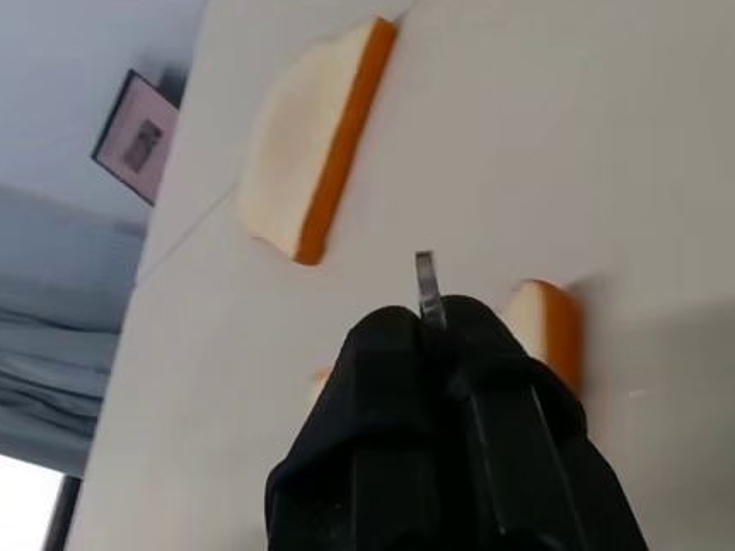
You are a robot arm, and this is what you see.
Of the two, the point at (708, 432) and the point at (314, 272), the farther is the point at (314, 272).
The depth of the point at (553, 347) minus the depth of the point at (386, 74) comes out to -149 millimeters.
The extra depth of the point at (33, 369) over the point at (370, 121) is 990 millimeters.
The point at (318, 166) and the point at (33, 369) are 1187 millimeters apart.
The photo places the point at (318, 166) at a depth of 299 millimeters.
